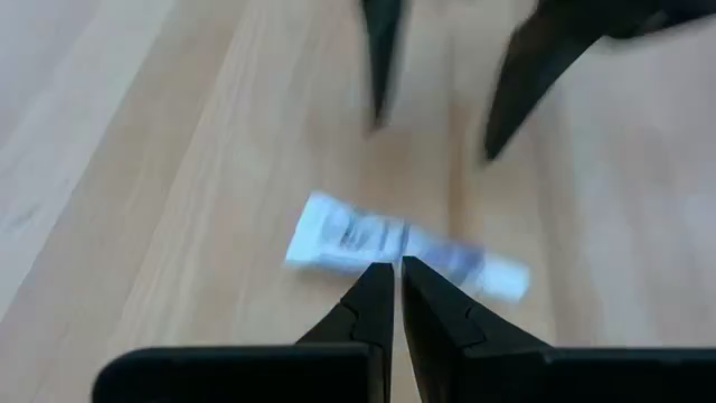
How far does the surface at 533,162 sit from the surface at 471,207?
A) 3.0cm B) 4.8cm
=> B
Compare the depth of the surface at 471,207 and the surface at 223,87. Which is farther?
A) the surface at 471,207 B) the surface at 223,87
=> B
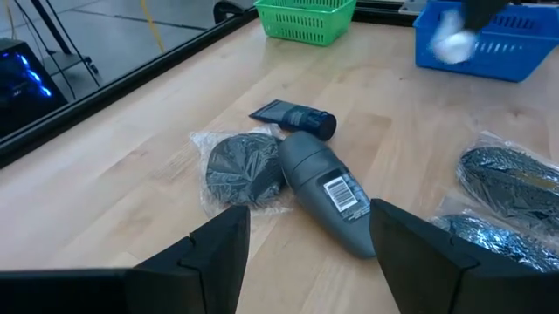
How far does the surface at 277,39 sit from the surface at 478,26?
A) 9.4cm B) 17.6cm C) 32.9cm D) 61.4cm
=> C
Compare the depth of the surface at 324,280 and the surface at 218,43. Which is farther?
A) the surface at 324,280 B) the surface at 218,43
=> B
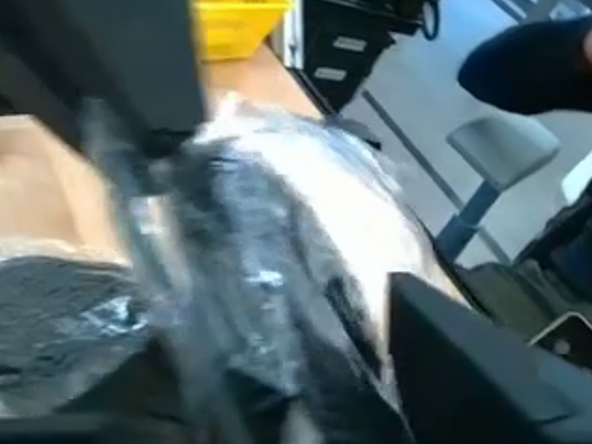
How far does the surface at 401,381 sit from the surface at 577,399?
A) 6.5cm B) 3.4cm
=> B
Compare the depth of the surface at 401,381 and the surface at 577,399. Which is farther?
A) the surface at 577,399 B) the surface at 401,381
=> B
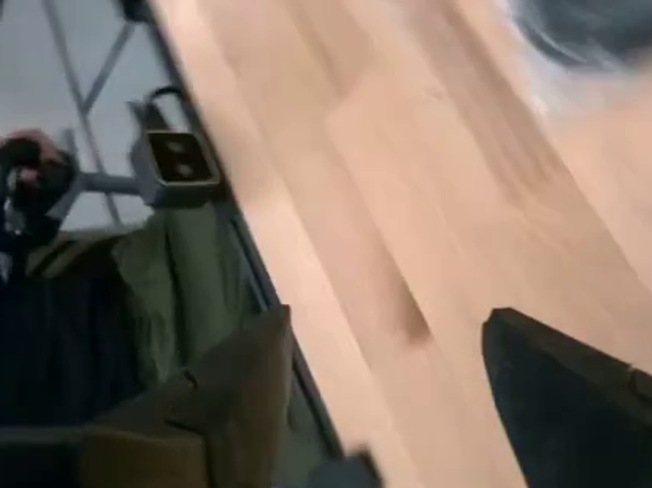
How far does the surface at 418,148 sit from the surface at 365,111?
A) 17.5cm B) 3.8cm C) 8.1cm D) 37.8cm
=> B
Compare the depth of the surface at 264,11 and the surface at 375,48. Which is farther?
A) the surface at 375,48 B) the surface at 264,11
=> B
